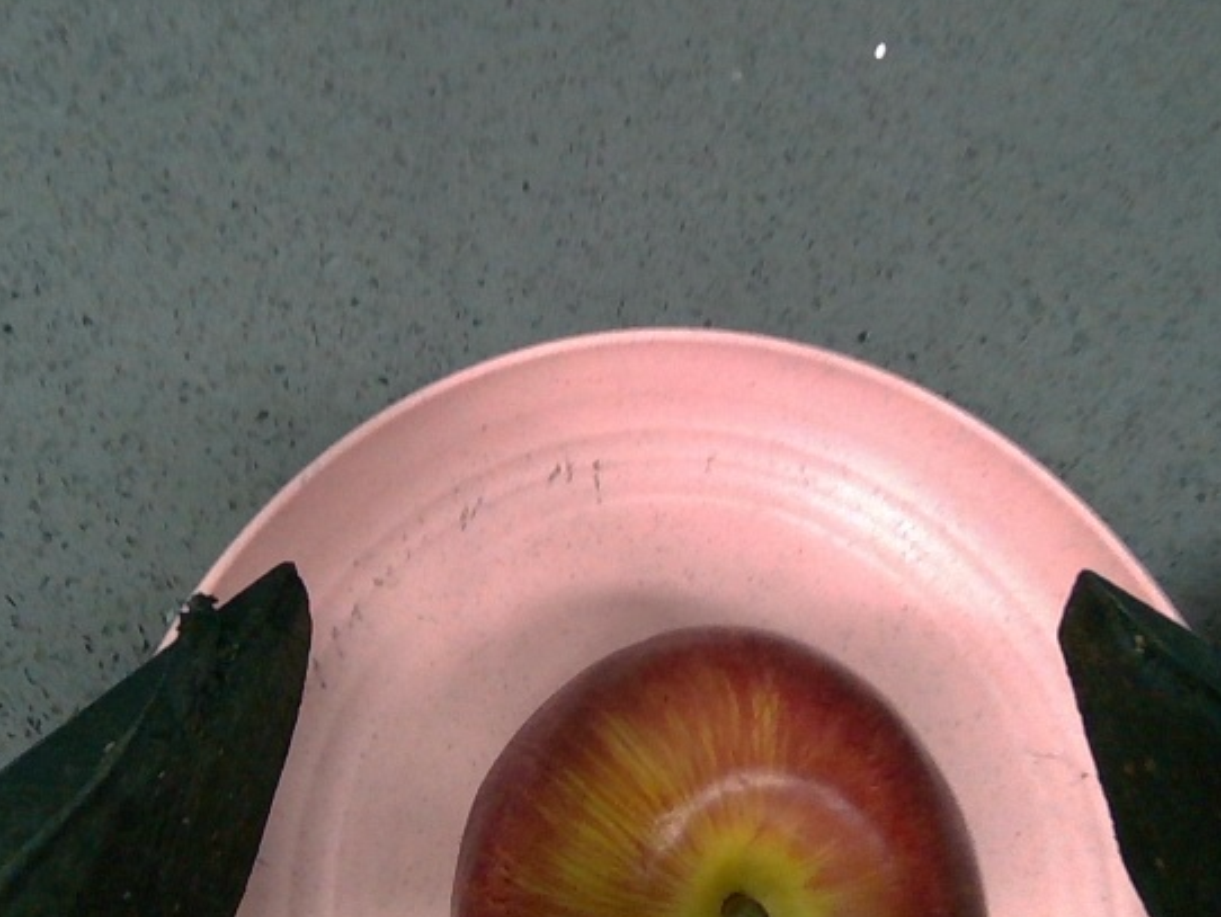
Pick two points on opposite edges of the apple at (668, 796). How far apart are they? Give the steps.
Physical span: about 6.4 cm
Edges: (492, 796), (947, 796)
Span in the image = 947 - 492 = 455 px
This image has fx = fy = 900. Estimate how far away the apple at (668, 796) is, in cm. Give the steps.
Distance from the camera = focal length * physical span / span in the image = 900 * 6.4 / 455 = 12.7 cm
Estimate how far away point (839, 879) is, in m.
0.114
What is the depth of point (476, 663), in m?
0.189
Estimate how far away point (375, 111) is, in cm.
25.5
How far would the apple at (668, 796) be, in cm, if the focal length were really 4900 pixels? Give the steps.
Distance from the camera = focal length * physical span / span in the image = 4900 * 6.4 / 455 = 68.9 cm
